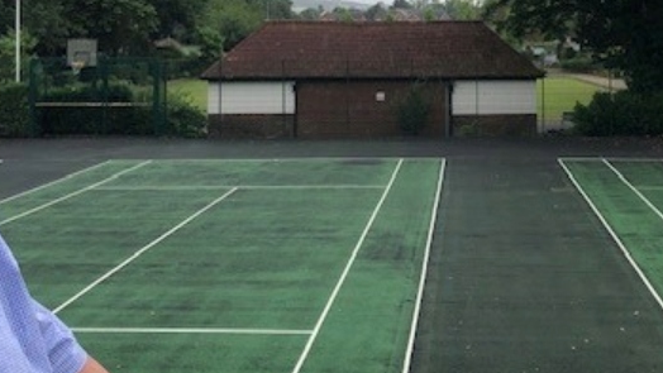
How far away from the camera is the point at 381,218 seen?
1786 cm

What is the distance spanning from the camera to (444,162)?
26112 millimetres

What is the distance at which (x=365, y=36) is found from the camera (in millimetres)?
36920

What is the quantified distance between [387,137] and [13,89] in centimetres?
1303

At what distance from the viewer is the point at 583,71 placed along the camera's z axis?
247ft

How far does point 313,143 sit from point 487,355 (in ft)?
74.5

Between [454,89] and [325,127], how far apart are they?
4896mm

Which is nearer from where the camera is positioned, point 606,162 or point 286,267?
point 286,267

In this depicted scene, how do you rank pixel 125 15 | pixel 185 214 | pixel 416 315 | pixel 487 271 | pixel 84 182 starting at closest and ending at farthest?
1. pixel 416 315
2. pixel 487 271
3. pixel 185 214
4. pixel 84 182
5. pixel 125 15

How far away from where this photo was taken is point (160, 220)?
59.0ft

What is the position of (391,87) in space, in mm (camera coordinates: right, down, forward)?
(2192, -3595, 34634)

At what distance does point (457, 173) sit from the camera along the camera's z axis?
2371cm

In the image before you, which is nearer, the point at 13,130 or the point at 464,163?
the point at 464,163

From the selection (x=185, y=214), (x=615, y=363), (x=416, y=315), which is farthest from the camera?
(x=185, y=214)

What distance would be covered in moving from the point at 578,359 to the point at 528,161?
662 inches

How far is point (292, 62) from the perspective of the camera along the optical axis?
116ft

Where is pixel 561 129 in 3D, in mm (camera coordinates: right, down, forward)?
(8331, -2058, 34222)

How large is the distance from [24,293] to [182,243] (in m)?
13.8

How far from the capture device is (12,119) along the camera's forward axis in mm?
33163

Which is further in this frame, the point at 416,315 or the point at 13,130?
the point at 13,130

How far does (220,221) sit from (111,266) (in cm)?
371

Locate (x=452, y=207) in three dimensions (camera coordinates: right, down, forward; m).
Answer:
(2.38, 0.42, 18.75)

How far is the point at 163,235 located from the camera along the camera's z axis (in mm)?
16547
